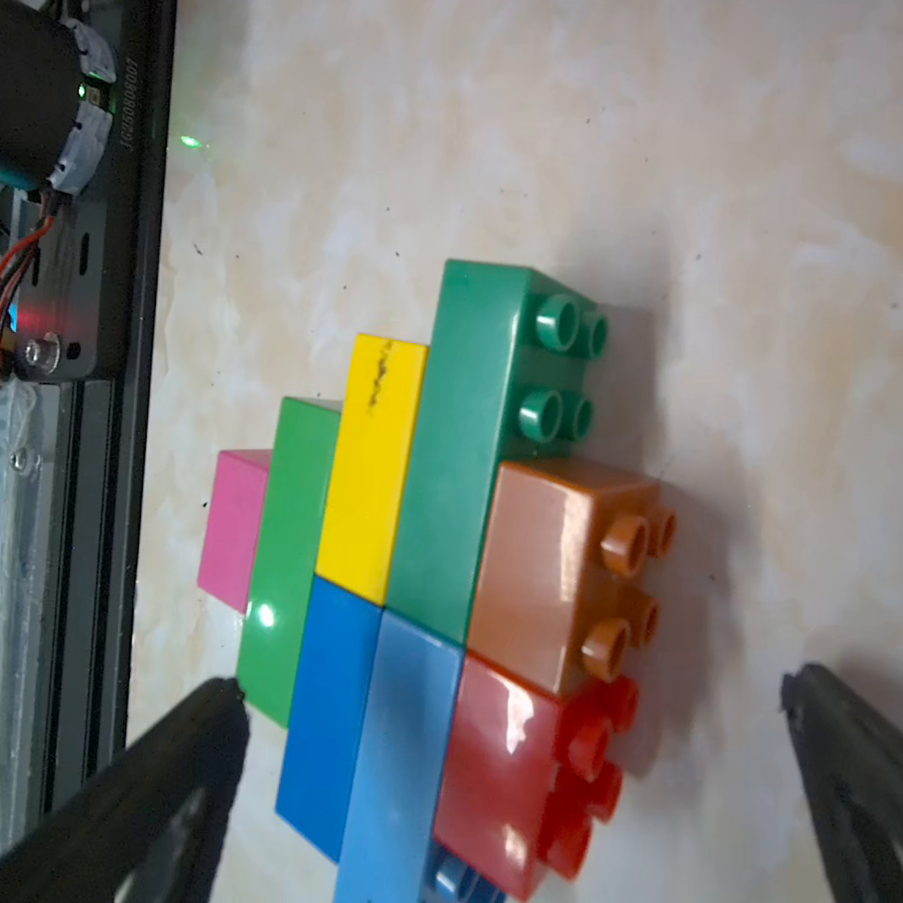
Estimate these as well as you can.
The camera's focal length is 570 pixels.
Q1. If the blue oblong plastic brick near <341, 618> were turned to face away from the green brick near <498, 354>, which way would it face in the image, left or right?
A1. left

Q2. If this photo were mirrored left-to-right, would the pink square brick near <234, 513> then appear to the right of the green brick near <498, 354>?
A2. yes

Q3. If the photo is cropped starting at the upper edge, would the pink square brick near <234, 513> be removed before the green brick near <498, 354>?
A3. no

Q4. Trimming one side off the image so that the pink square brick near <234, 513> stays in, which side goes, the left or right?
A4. right

